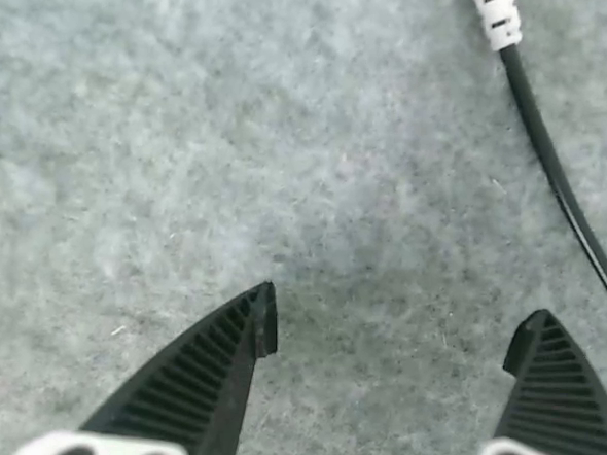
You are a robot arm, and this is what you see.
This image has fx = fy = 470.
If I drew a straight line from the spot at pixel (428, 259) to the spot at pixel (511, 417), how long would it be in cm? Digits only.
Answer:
6.4
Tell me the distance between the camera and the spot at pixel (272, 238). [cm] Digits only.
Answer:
13.6
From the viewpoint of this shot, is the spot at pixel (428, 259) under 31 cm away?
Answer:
yes
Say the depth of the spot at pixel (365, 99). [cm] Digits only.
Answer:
13.7
